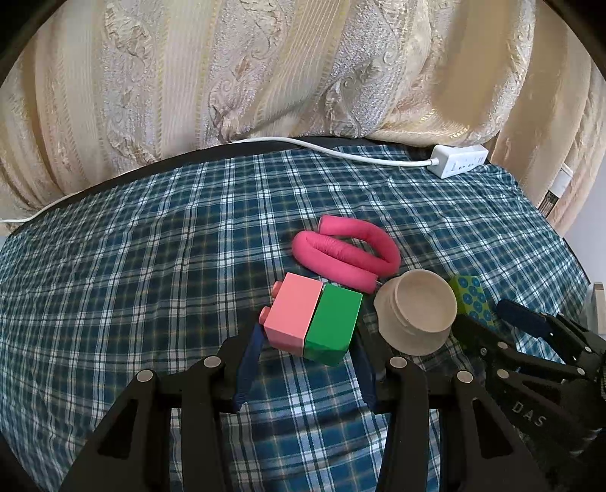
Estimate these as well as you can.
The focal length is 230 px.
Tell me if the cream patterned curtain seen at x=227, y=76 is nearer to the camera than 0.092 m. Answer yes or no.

No.

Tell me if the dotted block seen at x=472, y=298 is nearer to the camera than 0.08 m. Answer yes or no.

No.

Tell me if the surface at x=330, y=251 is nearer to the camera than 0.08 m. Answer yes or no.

No.

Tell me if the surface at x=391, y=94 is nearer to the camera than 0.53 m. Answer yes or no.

Yes.

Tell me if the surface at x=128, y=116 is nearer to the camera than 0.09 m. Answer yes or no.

No.

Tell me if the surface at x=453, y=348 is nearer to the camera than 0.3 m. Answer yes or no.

Yes.

